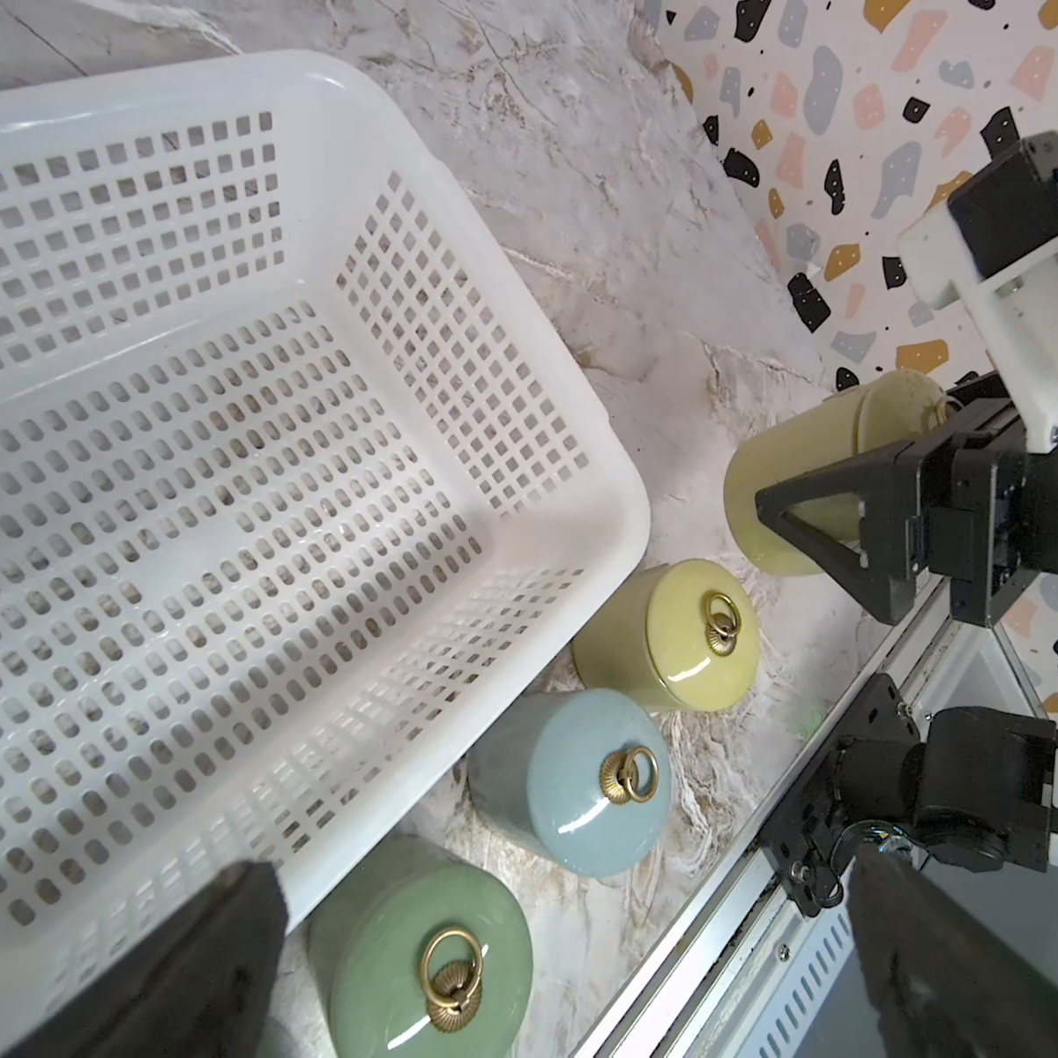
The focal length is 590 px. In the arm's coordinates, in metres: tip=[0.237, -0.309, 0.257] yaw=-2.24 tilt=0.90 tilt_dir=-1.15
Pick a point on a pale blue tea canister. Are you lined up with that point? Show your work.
Pale blue tea canister: pixel (573, 777)
Where the gripper would land if lowered straight down: (369, 806)
Offset right in the picture ≈ 0.090 m
Offset up in the picture ≈ 0.007 m
Picture right, in the arm's axes = (cos(yaw), sin(yaw)) = (cos(-2.24), sin(-2.24)) = (-0.620, -0.784)
Picture up, in the arm's axes = (-sin(yaw), cos(yaw)) = (0.784, -0.620)
Move = offset right × picture right + offset up × picture up = 0.090 × (-0.620, -0.784) + 0.007 × (0.784, -0.620) = (-0.050, -0.075) m
New position = tip + move = (0.237, -0.309) + (-0.050, -0.075) = (0.187, -0.384) m
Distance to move = √((-0.050)² + (-0.075)²) = 0.090 m
Lined up (within 0.02 m)? 0.090 ≥ 0.02, so no
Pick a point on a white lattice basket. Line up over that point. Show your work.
White lattice basket: pixel (185, 487)
Where the gripper would land if lowered straight down: (369, 806)
Offset right in the picture ≈ -0.081 m
Offset up in the picture ≈ 0.133 m
Picture right, in the arm's axes = (cos(yaw), sin(yaw)) = (cos(-2.24), sin(-2.24)) = (-0.620, -0.784)
Picture up, in the arm's axes = (-sin(yaw), cos(yaw)) = (0.784, -0.620)
Move = offset right × picture right + offset up × picture up = -0.081 × (-0.620, -0.784) + 0.133 × (0.784, -0.620) = (0.154, -0.019) m
New position = tip + move = (0.237, -0.309) + (0.154, -0.019) = (0.391, -0.328) m
Distance to move = √(0.154² + (-0.019)²) = 0.155 m
Lined up already (within 0.02 m)? 0.155 ≥ 0.02, so no
